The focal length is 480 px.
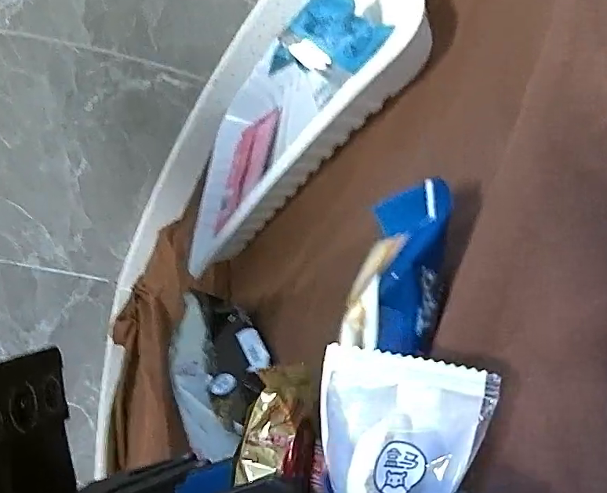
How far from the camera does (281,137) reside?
39.2 cm

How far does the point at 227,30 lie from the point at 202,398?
1.093ft

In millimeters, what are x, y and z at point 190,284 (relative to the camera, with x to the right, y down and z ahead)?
(-123, 37, 515)

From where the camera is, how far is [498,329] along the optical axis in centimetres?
14.2

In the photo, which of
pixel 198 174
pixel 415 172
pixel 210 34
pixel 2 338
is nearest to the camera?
pixel 415 172

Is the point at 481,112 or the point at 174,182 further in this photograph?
the point at 174,182

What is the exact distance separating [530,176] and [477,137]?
3.7 cm

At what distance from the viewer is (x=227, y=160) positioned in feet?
1.51

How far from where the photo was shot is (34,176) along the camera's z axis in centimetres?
58.0

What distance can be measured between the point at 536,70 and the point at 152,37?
384 millimetres

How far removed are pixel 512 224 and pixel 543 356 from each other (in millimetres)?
48

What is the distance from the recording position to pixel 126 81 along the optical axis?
472 mm

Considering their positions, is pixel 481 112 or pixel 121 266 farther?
pixel 121 266

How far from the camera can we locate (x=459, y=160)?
0.18 m

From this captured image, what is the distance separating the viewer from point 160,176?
1.988ft

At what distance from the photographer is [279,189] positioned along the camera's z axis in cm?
30.7

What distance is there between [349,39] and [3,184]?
1.792 feet

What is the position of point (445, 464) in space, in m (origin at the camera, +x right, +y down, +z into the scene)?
(0.035, 0.053, 0.106)

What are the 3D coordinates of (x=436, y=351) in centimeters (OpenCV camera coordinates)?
(4.7, 3.7, 16.4)

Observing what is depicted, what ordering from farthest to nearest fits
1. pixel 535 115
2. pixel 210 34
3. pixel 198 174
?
1. pixel 198 174
2. pixel 210 34
3. pixel 535 115

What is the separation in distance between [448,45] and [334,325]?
151 mm

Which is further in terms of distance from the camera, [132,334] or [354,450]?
[132,334]

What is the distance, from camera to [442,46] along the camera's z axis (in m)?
0.22
